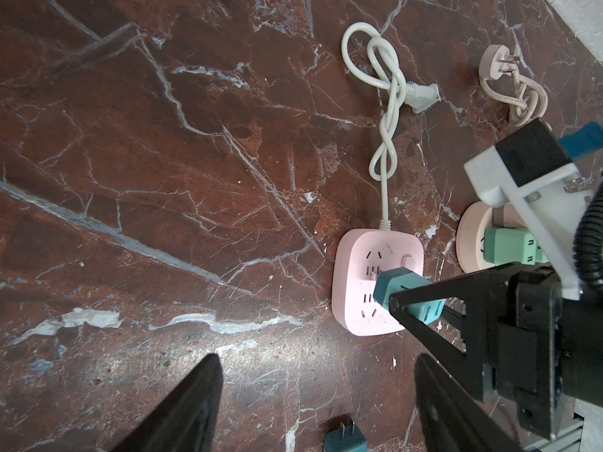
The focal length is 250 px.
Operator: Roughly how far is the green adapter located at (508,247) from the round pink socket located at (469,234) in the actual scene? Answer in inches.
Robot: Estimated: 1.7 inches.
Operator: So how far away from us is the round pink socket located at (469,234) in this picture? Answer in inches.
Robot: I'd say 12.3 inches.
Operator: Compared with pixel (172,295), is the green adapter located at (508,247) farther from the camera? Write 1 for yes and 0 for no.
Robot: 1
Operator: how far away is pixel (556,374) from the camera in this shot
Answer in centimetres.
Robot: It's roughly 11.2 centimetres from the lens.
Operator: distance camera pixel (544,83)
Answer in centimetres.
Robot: It's about 38.7 centimetres away.
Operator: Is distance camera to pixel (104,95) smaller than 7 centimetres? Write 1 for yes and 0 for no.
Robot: 0
